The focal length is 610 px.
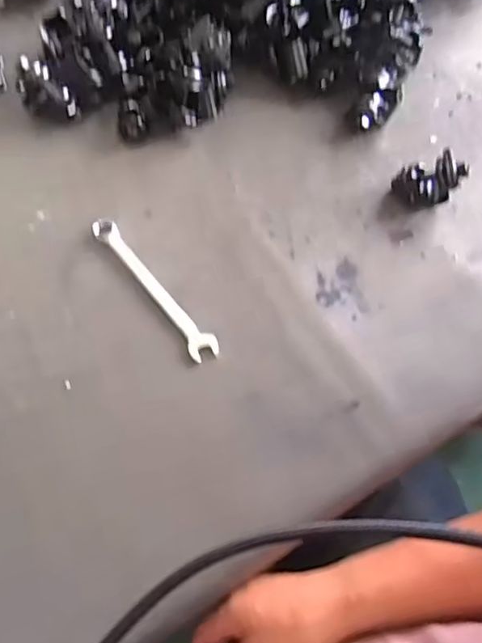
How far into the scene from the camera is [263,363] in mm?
525

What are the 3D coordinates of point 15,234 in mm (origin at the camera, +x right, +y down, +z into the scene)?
(-211, -82, 572)

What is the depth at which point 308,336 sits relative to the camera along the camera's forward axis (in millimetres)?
535

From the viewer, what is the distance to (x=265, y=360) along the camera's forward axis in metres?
0.525

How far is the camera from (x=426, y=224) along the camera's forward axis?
1.905 ft

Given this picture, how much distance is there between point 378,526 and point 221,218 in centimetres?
41.6

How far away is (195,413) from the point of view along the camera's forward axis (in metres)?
0.522

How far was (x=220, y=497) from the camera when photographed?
50.3cm

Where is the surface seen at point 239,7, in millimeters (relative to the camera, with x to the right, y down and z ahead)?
(-1, -327, 626)

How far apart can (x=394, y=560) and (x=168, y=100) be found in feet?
1.465

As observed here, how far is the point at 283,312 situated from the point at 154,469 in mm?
174

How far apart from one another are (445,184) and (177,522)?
0.380m

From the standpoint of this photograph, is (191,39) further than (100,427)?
Yes

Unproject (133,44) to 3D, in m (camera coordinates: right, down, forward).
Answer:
(-0.109, -0.280, 0.612)

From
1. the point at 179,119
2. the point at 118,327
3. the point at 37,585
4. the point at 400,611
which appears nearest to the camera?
the point at 400,611

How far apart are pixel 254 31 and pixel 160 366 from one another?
0.362 metres

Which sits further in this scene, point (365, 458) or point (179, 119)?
point (179, 119)

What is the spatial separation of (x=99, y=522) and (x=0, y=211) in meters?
0.302

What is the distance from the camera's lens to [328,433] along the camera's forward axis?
511 mm

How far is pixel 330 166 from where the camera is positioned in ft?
1.986

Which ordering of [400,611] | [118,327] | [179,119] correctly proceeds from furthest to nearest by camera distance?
[179,119] > [118,327] > [400,611]

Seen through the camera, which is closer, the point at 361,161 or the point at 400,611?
the point at 400,611

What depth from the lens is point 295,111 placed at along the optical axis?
623 millimetres
